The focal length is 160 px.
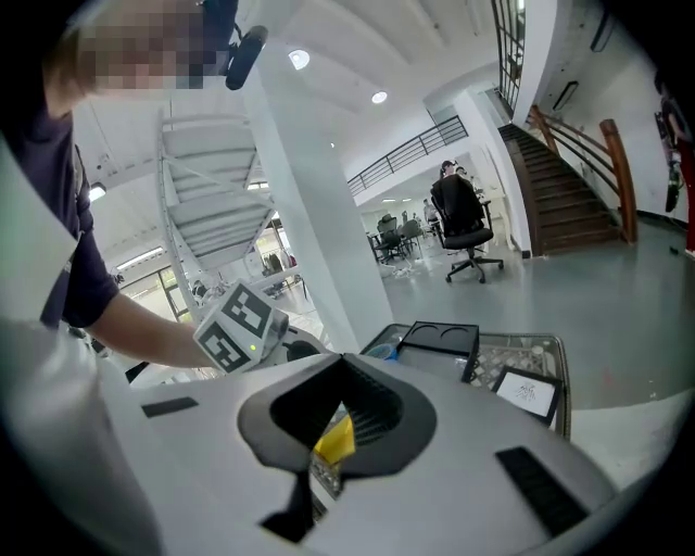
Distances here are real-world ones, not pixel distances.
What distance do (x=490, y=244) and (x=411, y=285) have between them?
1.60 m

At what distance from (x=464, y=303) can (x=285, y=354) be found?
1505 millimetres

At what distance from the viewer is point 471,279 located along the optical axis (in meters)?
1.52

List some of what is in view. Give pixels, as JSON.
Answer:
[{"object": "box", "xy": [335, 441]}]

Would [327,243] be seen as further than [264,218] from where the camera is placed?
No

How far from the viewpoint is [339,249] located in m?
0.58

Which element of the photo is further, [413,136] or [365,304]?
[413,136]

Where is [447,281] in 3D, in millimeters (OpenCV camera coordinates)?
(1169, 84, 1706)

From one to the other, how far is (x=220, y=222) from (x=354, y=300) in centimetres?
90.2

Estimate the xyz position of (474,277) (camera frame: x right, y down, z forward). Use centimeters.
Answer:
(139.6, 3.3, 152.8)

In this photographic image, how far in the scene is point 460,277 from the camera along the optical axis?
1674mm

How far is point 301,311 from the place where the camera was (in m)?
2.77

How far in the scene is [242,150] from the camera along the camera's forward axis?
814 mm

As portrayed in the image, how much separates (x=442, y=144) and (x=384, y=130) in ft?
6.44

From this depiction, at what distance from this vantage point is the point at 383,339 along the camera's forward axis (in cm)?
63.6

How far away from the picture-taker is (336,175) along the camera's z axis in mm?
609

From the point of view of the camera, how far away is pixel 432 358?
367mm

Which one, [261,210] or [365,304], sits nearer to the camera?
[365,304]
